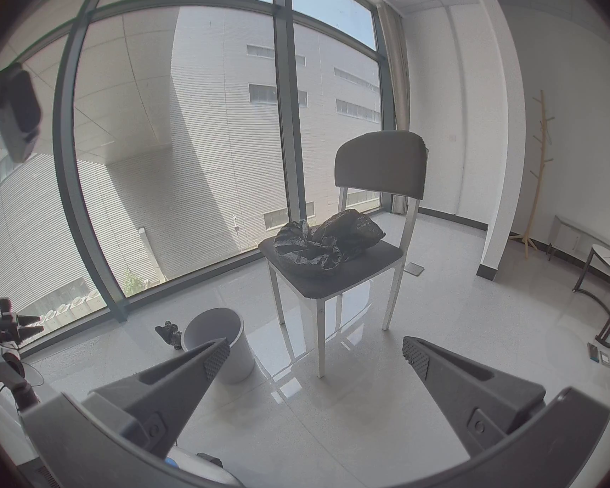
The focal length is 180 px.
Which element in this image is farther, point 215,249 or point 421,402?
point 215,249

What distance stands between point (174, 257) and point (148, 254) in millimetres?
176

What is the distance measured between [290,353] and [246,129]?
1317 mm

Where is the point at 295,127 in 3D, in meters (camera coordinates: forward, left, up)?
(1.105, 0.066, 0.774)

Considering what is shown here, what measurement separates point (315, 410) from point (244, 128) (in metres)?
1.51

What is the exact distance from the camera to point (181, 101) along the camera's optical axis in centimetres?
80.0

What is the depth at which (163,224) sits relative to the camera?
0.99 m

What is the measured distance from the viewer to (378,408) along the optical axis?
0.44 meters

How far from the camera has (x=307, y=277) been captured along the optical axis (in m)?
0.42

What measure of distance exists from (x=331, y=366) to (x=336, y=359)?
0.04 metres

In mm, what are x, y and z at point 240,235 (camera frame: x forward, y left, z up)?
(1317, 476, 66)

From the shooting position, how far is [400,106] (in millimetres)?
1487

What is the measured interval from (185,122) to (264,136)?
52.4cm

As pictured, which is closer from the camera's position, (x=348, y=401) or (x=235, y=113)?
(x=348, y=401)

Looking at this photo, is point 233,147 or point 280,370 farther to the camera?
point 233,147

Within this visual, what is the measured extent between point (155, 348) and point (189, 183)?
938 millimetres

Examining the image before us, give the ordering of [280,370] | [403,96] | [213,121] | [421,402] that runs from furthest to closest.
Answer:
[403,96] > [213,121] > [280,370] > [421,402]

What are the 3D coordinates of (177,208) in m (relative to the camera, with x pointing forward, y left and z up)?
(1.010, 0.799, 0.227)

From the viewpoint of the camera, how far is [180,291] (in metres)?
1.08

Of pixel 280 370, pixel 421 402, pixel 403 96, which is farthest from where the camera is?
pixel 403 96

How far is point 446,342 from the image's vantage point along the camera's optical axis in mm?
584

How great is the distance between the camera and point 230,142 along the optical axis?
3.471 feet

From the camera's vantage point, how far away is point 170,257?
1068 millimetres
